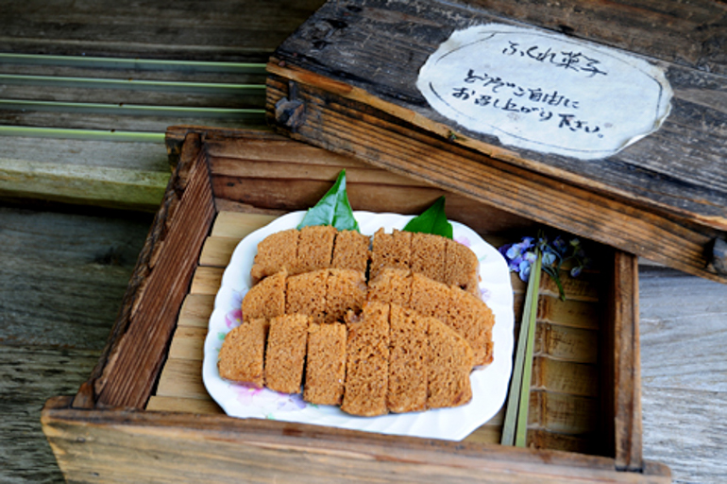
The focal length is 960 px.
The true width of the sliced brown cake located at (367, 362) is 1.1 inches.
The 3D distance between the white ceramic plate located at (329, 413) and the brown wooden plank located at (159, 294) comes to 6.2 inches.
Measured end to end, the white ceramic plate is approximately 8.5 inches.
